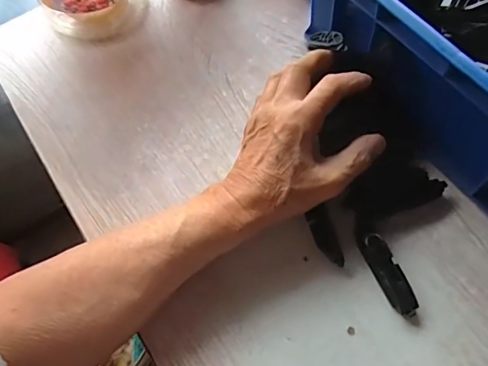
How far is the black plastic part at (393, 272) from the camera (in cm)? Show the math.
Edge pixels: (366, 235), (412, 316)
Actual size ≈ 7.6 cm
Size in the image = √((412 - 366)² + (316 - 235)²) = 93 px
Focal length ≈ 440 px
Depth = focal length × actual size / size in the image = 440 × 7.6 / 93 = 36.0 cm
